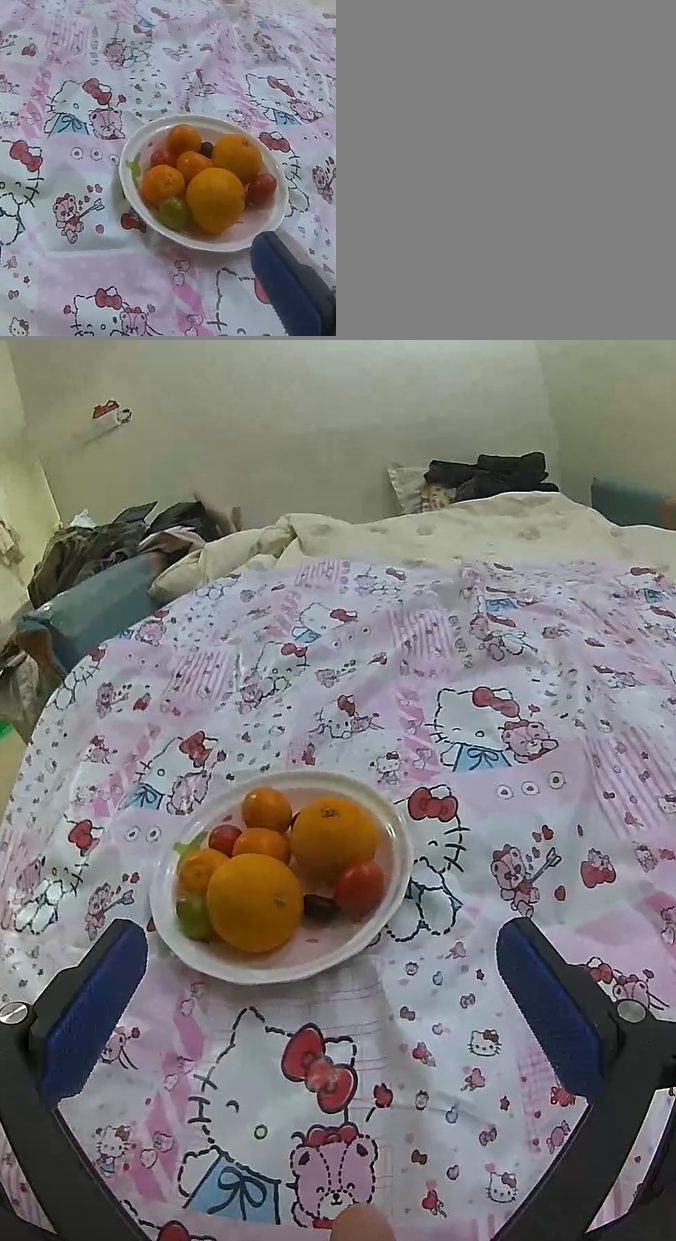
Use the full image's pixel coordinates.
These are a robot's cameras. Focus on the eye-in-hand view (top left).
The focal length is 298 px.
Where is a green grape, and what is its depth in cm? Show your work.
Pixel: (173, 211)
Edges: (158, 205), (189, 220)
Size in the image = sqrt((189 - 158)^2 + (220 - 205)^2) = 34 px
Physical size: about 3.3 cm
Distance from the camera = focal length * physical size / size in the image = 298 * 3.3 / 34 = 28.9 cm
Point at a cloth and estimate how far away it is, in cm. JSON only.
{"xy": [123, 69], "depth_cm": 48.7}
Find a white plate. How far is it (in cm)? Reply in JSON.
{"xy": [277, 218], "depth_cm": 28.1}
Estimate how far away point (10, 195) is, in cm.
29.2
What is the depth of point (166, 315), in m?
0.23
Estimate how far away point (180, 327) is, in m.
0.22
